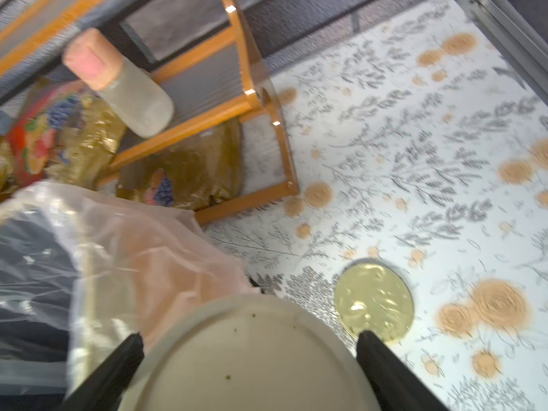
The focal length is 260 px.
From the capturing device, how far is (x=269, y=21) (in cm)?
47.3

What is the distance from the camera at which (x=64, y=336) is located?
0.863 feet

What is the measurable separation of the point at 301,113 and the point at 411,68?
6.95 inches

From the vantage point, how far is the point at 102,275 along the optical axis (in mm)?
121

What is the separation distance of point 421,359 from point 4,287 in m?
0.406

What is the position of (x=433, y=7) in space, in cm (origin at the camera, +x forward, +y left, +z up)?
(45.5, -26.1, 30.7)

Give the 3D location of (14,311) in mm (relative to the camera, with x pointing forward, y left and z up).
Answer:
(221, 244, -93)

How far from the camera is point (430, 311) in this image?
30.4 cm

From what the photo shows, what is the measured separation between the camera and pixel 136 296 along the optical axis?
124mm

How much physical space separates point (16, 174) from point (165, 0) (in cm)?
35.2

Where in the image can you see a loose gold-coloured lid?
(372, 301)

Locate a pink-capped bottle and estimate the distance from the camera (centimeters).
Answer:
(121, 85), 27.1 centimeters

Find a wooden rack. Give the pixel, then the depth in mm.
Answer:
[234,98], 296 mm

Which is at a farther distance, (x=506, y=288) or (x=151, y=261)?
(x=506, y=288)

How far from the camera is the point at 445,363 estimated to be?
28.4 cm

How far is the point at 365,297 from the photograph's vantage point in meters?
0.320

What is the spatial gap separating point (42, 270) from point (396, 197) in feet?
1.332

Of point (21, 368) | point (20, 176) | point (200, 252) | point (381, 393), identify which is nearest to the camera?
point (381, 393)

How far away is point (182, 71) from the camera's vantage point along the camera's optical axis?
14.36 inches

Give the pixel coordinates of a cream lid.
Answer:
(246, 375)
